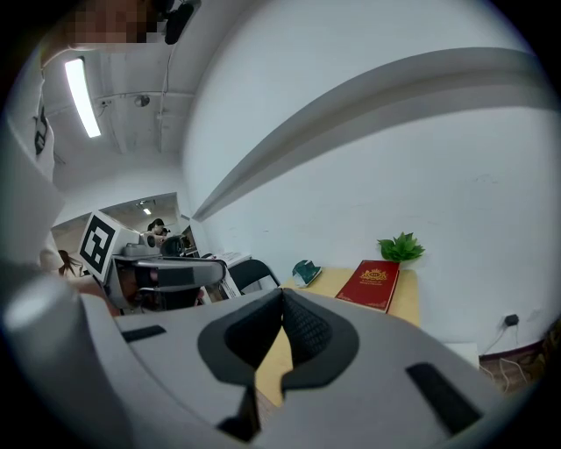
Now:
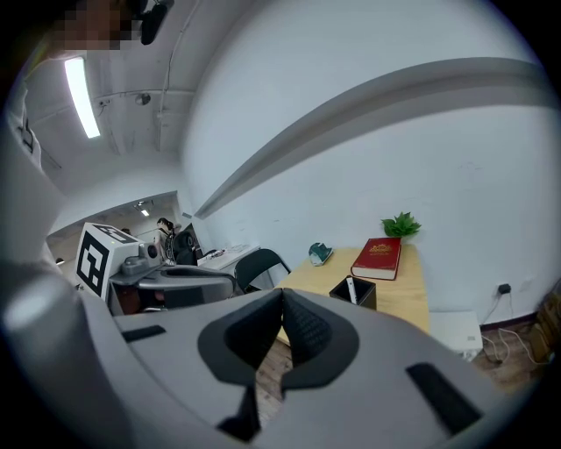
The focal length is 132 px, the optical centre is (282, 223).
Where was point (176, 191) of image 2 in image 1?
[176, 193]
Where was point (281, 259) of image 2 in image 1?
[271, 271]
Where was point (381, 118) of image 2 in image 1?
[382, 119]
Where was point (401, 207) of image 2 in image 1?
[402, 227]
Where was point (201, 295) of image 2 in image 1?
on the gripper
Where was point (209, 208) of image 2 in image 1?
[205, 211]
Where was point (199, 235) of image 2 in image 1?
[196, 237]
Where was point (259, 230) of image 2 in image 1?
[250, 239]
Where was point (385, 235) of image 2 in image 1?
[381, 258]
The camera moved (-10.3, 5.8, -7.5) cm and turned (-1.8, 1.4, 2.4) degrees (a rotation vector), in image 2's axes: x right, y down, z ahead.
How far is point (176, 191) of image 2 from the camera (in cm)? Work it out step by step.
In image 1: (176, 193)
Lens distortion: too large to triangulate
Depth by eye ≈ 245.0 cm
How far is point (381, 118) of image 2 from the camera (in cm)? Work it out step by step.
In image 1: (382, 119)
Lens distortion: too large to triangulate
Depth by eye ≈ 44.1 cm
